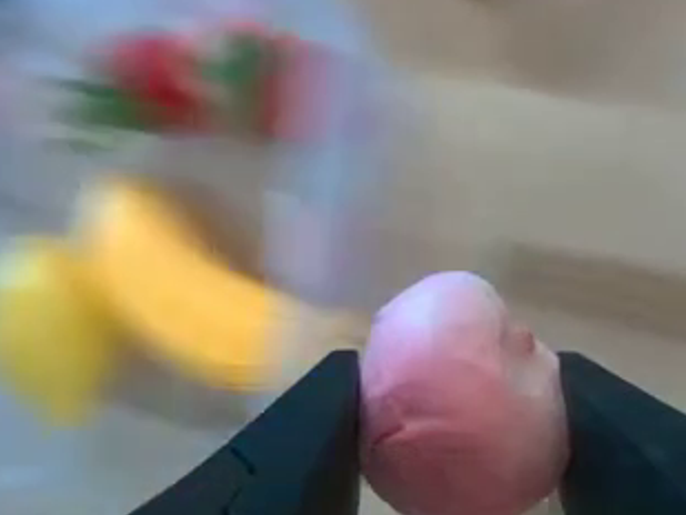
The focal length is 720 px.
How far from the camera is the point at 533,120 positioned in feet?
0.694

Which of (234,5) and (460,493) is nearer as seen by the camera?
(460,493)

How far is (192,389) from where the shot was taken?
25.8 cm

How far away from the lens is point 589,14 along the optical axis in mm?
204

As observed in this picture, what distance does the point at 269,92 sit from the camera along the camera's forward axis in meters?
0.243

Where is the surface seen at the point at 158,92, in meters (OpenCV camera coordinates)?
(-0.056, -0.050, 0.226)

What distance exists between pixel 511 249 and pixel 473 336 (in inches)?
5.04

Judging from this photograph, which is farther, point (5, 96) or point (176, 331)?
point (5, 96)

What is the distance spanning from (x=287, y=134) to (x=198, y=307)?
66 millimetres

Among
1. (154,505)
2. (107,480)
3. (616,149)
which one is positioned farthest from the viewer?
(107,480)

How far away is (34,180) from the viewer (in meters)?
0.281

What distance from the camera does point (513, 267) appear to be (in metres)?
0.215

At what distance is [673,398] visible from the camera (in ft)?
0.654

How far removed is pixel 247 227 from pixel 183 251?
31 millimetres

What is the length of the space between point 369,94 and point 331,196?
0.114 ft

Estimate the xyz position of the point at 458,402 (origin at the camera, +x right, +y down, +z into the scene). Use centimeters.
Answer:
(1.4, 1.8, 8.9)

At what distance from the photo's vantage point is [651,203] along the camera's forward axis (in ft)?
0.656

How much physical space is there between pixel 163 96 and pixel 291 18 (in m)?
0.050

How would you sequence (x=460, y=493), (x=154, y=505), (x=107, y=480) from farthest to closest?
(x=107, y=480) > (x=460, y=493) > (x=154, y=505)

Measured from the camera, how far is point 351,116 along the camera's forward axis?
0.765ft

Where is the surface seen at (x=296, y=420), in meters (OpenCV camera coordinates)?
(-0.005, 0.018, 0.081)

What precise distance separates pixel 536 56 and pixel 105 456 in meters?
0.205

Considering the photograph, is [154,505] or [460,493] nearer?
[154,505]
